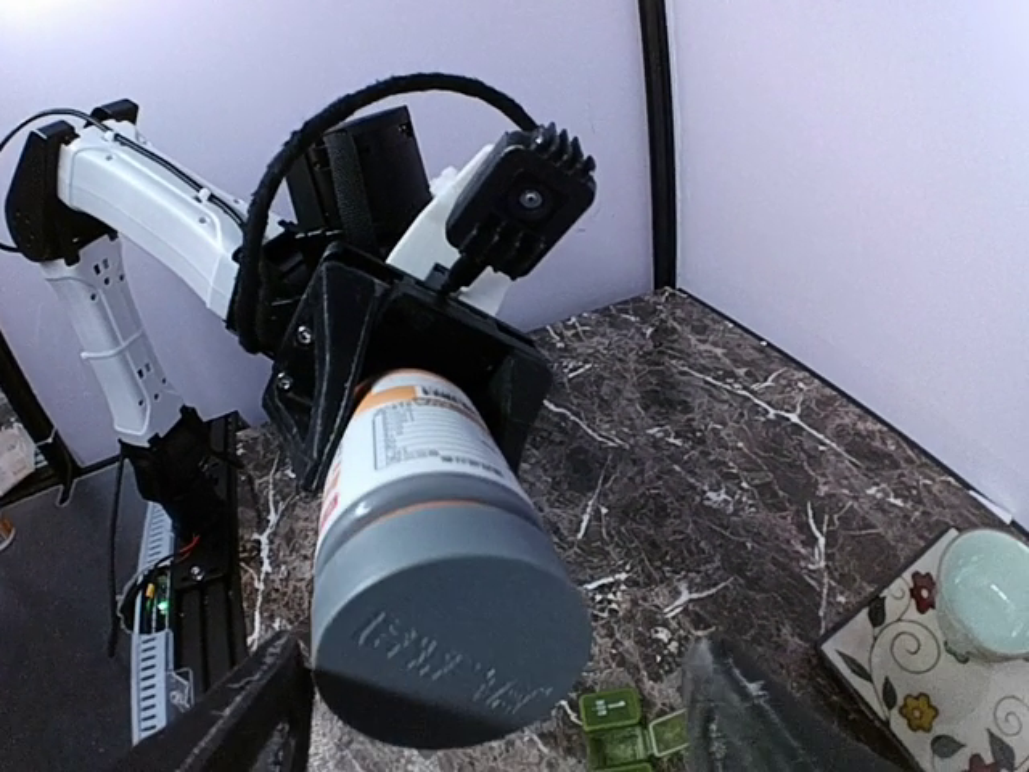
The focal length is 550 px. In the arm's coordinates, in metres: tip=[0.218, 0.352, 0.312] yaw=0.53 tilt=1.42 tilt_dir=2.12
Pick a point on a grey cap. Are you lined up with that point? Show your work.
Grey cap: pixel (450, 636)
Spot straight below the gripper: (501, 667)
Error right in the picture ≈ -0.007 m
Error up in the picture ≈ -0.002 m
Picture right, in the arm's axes = (cos(yaw), sin(yaw)) = (cos(0.53), sin(0.53)) = (0.863, 0.506)
Picture up, in the arm's axes = (-sin(yaw), cos(yaw)) = (-0.506, 0.863)
Move = error right × picture right + error up × picture up = -0.007 × (0.863, 0.506) + (-0.002) × (-0.506, 0.863) = (-0.005, -0.005) m
Target = tip + move = (0.218, 0.352) + (-0.005, -0.005) = (0.213, 0.347) m
Distance to move = √((-0.005)² + (-0.005)²) = 0.007 m
Lined up (within 0.02 m)? 0.007 < 0.02, so yes
